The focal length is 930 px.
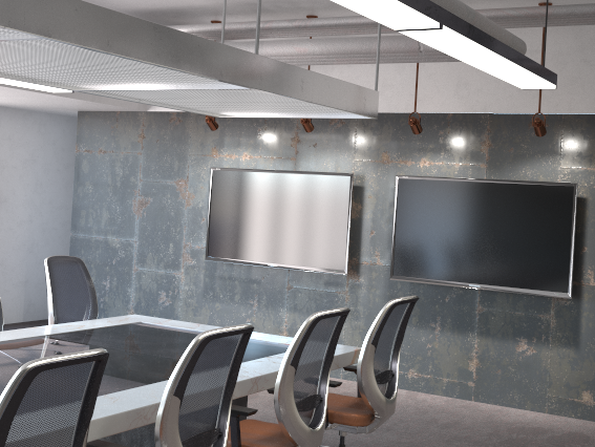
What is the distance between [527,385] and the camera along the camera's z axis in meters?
8.07

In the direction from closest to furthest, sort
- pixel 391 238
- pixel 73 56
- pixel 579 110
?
pixel 73 56, pixel 579 110, pixel 391 238

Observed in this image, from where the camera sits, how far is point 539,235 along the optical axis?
7889 mm

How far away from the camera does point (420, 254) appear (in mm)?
8408

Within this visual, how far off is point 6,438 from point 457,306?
5.93m

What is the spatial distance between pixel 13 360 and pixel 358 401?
2123 millimetres

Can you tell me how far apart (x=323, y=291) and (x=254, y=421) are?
3.92m

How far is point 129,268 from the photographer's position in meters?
10.2

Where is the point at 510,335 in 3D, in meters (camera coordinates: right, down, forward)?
(1.84, 0.96, 8.14)

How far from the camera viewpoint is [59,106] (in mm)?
10074

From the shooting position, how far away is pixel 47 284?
262 inches

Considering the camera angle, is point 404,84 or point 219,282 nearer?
point 404,84

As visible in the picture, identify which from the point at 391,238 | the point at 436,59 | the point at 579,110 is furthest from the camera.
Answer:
the point at 391,238

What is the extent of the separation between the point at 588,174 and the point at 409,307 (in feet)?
9.52

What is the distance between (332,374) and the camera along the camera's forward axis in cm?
897

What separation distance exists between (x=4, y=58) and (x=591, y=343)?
5372mm

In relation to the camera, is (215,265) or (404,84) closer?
(404,84)

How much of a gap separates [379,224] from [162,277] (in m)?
2.59

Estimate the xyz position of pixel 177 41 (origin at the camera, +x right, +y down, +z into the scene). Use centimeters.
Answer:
(-59, -89, 450)

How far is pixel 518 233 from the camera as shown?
7976 millimetres

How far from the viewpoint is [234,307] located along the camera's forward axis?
951cm

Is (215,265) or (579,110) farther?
(215,265)

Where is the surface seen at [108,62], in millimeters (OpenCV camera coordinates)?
(-931, -793, 4533)
